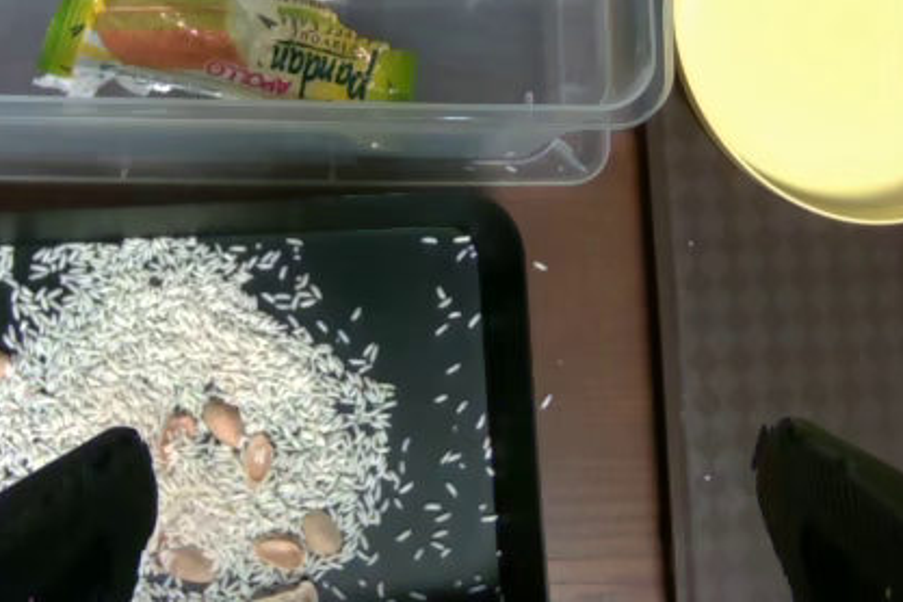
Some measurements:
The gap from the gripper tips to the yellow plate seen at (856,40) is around 34.1 cm.
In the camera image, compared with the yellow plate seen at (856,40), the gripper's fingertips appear lower.
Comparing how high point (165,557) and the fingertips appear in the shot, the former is lower.
